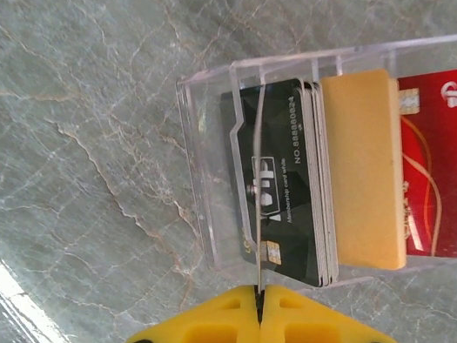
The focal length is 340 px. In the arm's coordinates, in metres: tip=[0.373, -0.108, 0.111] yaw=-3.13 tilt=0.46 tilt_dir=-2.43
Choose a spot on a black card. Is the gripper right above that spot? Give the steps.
Black card: at (287, 230)
Where the gripper would land: (197, 217)
Gap right in the picture ≈ 0.032 m
Gap up in the picture ≈ 0.003 m
Picture right, in the arm's axes = (cos(yaw), sin(yaw)) = (cos(-3.13), sin(-3.13)) = (-1.000, -0.012)
Picture up, in the arm's axes = (-sin(yaw), cos(yaw)) = (0.012, -1.000)
Move = gap right · picture right + gap up · picture up = 0.032 · (-1.000, -0.012) + 0.003 · (0.012, -1.000) = (-0.032, -0.003) m
New position = tip + move = (0.373, -0.108) + (-0.032, -0.003) = (0.341, -0.111) m
Distance to move = √((-0.032)² + (-0.003)²) = 0.032 m
Lined up (within 0.02 m)? 0.032 ≥ 0.02, so no
